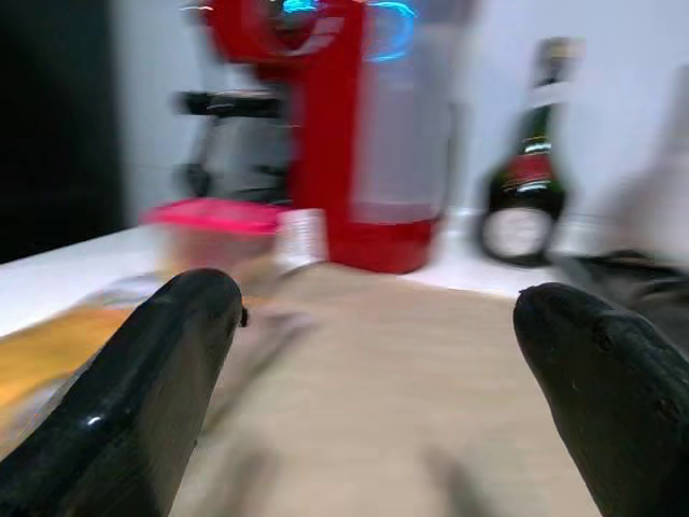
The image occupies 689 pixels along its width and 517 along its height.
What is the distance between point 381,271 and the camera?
1.378 feet

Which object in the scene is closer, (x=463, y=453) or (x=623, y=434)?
(x=623, y=434)

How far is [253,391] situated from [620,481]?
0.583ft

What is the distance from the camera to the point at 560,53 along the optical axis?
17.76 inches

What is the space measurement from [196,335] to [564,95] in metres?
0.569

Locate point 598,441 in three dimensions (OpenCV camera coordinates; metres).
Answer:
(0.043, 0.032, 0.075)

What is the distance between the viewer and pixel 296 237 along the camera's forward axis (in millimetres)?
414

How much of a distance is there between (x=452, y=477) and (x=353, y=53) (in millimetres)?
330

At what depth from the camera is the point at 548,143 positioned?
1.551 ft

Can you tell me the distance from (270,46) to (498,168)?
0.911ft

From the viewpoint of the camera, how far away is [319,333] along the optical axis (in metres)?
0.286

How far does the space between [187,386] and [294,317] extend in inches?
8.41

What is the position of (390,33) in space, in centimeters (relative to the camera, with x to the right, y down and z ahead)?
(3.7, -18.4, 36.8)

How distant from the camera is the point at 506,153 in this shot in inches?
21.71

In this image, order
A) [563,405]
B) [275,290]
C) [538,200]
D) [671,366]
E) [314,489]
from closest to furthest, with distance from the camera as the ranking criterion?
1. [671,366]
2. [563,405]
3. [314,489]
4. [275,290]
5. [538,200]

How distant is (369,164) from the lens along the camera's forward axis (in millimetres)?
397

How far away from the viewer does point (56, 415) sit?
5.5cm

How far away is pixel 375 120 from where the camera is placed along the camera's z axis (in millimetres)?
388

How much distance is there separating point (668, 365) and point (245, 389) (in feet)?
0.631

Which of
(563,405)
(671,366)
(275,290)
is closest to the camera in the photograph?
(671,366)

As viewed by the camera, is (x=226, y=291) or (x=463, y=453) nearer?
(x=226, y=291)

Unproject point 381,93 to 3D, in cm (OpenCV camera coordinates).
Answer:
(3.1, -13.9, 38.2)

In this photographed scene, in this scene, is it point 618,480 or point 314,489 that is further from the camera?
point 314,489
